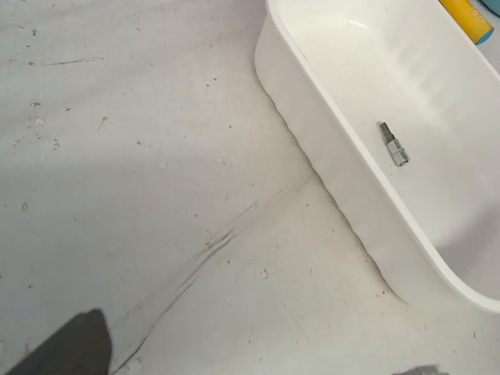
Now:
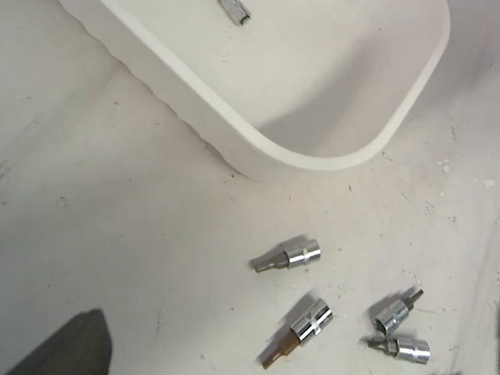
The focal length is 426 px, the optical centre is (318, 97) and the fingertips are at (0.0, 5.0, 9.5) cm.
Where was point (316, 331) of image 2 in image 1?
out of view
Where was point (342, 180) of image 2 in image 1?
[469, 326]
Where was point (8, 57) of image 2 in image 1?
[244, 150]
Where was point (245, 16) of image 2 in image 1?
[404, 160]
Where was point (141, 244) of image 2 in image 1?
[314, 328]
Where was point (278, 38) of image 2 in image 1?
[427, 185]
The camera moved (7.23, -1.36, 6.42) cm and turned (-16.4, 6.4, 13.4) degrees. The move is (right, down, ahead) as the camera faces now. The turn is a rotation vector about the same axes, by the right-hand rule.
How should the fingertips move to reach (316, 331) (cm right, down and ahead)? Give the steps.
Same point in image 1: out of view, so can't triangulate
Depth by eye ≈ 20.6 cm
Right of the camera ≈ -0.1 cm
Down from the camera ≈ 10.6 cm
From the fingertips = (right, down, depth) − fingertips = (-0.1, 10.6, 20.6) − (0.0, 5.0, 9.5) = (-0.1, 5.6, 11.1) cm
Between the fingers? no
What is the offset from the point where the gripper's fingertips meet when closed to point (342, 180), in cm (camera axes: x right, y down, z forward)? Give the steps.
Same point in image 1: (469, 326)
Lens distortion: small
Without the rotation = (469, 326) rotated by (16.4, -6.4, -13.4) degrees = (436, 153)
Disparity in x = 436 − 342 = 94 px
Pixels from centre = 436 − 318 = 118 px
Depth = (focal length × move right − pixels from centre × move ahead) ÷ disparity = (426 × 7.23 − 118 × 6.42) ÷ 94 = (3079.98 − 757.56) ÷ 94 = 2322.42 ÷ 94 = 24.7 cm
Right of the camera ≈ 1.4 cm
Down from the camera ≈ 4.5 cm
From the fingertips = (right, down, depth) − fingertips = (1.4, 4.5, 24.7) − (0.0, 5.0, 9.5) = (1.4, -0.5, 15.2) cm
Between the fingers? no
